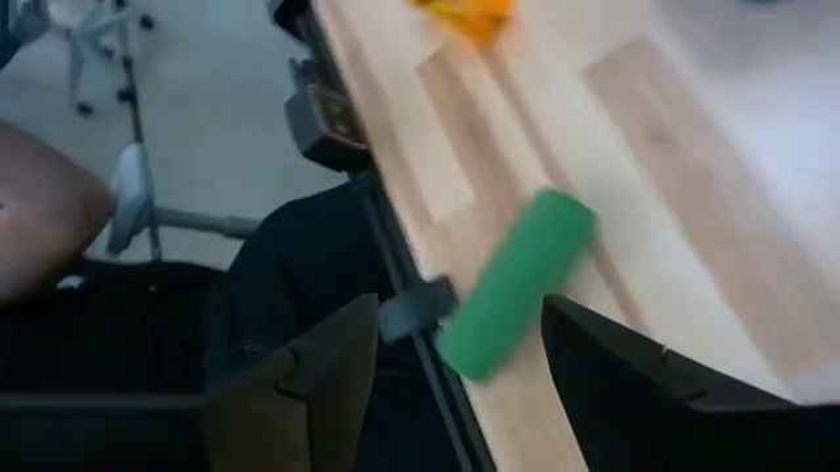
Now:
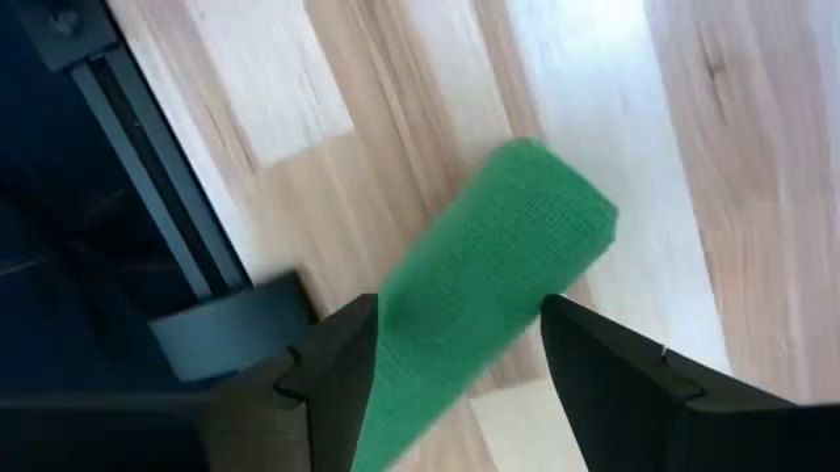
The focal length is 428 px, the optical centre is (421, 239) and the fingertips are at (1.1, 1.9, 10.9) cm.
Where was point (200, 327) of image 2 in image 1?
[396, 306]
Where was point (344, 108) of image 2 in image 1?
[472, 192]
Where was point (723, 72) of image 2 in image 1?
[664, 143]
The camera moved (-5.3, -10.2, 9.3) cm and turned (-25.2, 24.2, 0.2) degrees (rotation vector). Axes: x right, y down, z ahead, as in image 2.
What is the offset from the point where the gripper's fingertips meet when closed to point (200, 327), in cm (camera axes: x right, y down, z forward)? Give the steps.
In image 1: (396, 306)
Lens distortion: small
Corrected for the turn = (396, 306) rotated by (25.2, -24.2, -0.2) degrees = (190, 107)
Shift in y = 107 − 327 = -220 px
Pixels from centre = 107 − 239 = -132 px
Depth = (focal length × move down − pixels from centre × move ahead) ÷ shift = (428 × (-10.2) − (-132) × 9.3) ÷ (-220) = (-4365.6 − (-1227.6)) ÷ (-220) = -3138 ÷ (-220) = 14.3 cm
Right of the camera = (x − centre x) × depth ÷ focal length = (200 − 421) × 14.3 ÷ 428 = -7.4 cm
Down from the camera = (y − centre y) × depth ÷ focal length = (327 − 239) × 14.3 ÷ 428 = 2.9 cm
Offset = (right, down, depth) − fingertips = (-7.4, 2.9, 14.3) − (1.1, 1.9, 10.9) = (-8.5, 1.0, 3.4) cm
Would the fingertips close on that exact spot? no
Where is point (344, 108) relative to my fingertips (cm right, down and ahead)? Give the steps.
In image 1: (472, 192)
Lens distortion: small
Corrected for the turn = (472, 192) rotated by (25.2, -24.2, -0.2) degrees = (276, -33)
Shift in y = -33 − 108 = -141 px
Pixels from centre = -33 − 239 = -272 px
Depth = (focal length × move down − pixels from centre × move ahead) ÷ shift = (428 × (-10.2) − (-272) × 9.3) ÷ (-141) = (-4365.6 − (-2529.6)) ÷ (-141) = -1836 ÷ (-141) = 13.0 cm
Right of the camera = (x − centre x) × depth ÷ focal length = (344 − 421) × 13.0 ÷ 428 = -2.3 cm
Down from the camera = (y − centre y) × depth ÷ focal length = (108 − 239) × 13.0 ÷ 428 = -4.0 cm
Offset = (right, down, depth) − fingertips = (-2.3, -4.0, 13.0) − (1.1, 1.9, 10.9) = (-3.4, -5.9, 2.1) cm
Would the fingertips close on that exact spot? no
